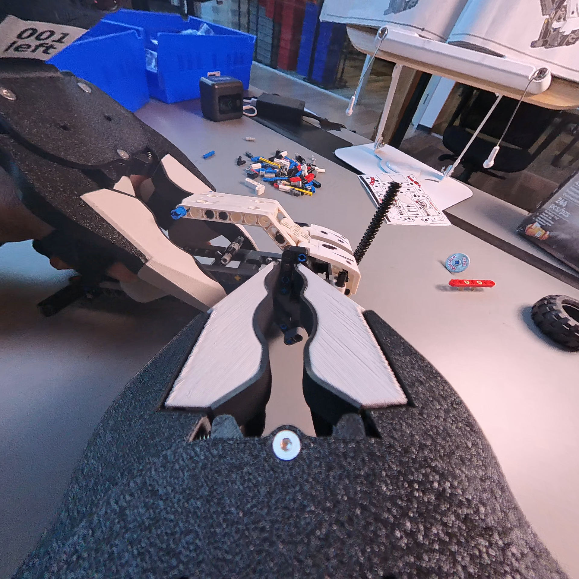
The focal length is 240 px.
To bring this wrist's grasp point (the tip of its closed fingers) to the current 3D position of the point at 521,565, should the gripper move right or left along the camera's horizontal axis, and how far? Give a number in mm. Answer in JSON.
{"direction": "right", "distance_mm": 37}

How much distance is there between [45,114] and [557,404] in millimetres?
385

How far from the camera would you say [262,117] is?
52.9 cm

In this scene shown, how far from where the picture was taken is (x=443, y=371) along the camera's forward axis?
20.1 centimetres

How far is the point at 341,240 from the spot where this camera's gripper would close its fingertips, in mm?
46

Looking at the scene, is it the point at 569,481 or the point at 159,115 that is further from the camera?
the point at 159,115

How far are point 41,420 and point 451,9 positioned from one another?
1.802 ft

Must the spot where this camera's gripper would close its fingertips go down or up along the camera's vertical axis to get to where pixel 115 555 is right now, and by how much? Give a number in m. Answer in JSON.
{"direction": "down", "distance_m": 0.056}

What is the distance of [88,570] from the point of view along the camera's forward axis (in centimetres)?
3.7

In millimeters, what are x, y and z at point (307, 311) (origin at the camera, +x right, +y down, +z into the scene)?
(7, 9, 103)

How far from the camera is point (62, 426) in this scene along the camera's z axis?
0.463 feet

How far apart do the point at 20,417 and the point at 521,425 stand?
33.3 centimetres

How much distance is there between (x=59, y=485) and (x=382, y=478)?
171 mm

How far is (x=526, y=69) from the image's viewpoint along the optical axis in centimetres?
26.4

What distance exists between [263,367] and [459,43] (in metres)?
0.439

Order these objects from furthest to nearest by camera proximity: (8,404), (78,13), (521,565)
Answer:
(8,404) → (78,13) → (521,565)

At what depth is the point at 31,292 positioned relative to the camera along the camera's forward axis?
191 millimetres

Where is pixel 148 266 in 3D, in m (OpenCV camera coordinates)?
(-0.073, -0.012, 0.125)

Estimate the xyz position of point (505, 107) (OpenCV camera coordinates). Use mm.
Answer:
(1361, -1148, 1532)

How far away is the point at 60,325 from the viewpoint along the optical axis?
17.8 cm

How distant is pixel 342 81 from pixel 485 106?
11.458ft

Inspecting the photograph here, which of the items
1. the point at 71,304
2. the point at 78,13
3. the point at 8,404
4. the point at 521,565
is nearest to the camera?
the point at 521,565

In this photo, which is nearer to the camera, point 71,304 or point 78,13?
point 78,13

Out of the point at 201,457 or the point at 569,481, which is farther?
the point at 569,481

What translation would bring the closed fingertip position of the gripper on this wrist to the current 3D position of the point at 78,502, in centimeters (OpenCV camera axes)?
(-4.0, 5.5, -10.6)

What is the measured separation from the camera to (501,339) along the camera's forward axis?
23.2 cm

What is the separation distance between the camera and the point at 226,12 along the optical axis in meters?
4.169
